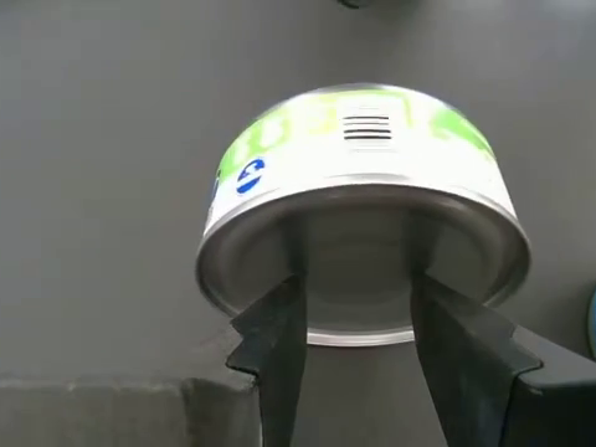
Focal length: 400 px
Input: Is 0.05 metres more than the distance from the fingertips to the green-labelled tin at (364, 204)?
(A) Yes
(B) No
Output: (A)
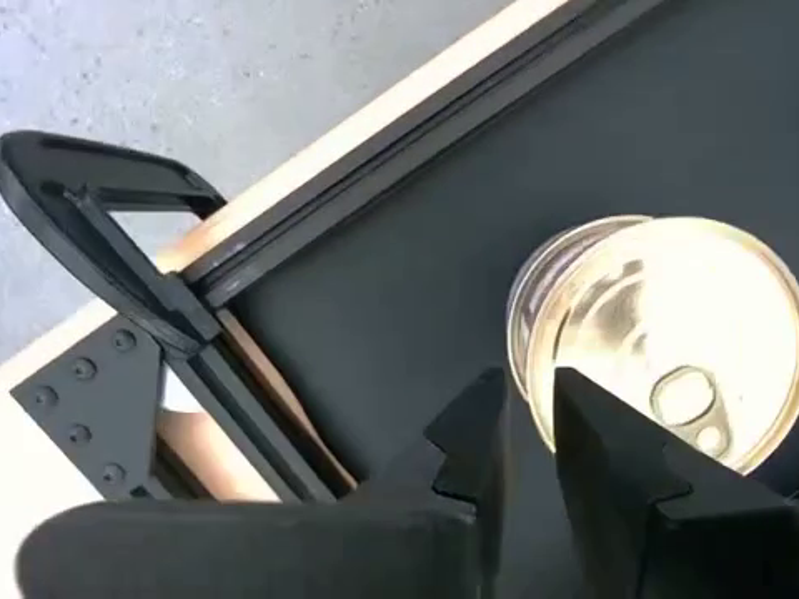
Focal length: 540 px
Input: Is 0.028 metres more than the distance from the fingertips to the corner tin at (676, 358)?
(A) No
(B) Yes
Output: (A)
